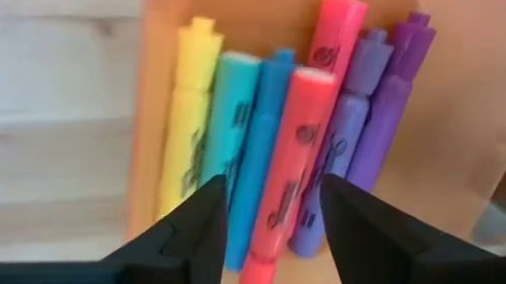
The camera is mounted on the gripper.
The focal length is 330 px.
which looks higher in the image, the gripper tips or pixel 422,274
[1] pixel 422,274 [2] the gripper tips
2
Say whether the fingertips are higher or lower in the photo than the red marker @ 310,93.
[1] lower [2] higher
1
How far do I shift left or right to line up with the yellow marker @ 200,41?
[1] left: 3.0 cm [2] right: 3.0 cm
1
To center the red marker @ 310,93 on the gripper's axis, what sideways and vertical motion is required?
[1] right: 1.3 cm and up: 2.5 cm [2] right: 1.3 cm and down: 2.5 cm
1
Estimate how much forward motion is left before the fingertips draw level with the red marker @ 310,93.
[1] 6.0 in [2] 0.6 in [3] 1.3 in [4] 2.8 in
3
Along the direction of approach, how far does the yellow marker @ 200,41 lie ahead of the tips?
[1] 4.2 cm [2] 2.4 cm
1
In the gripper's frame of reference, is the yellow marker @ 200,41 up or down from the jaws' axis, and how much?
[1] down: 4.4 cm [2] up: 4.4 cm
2
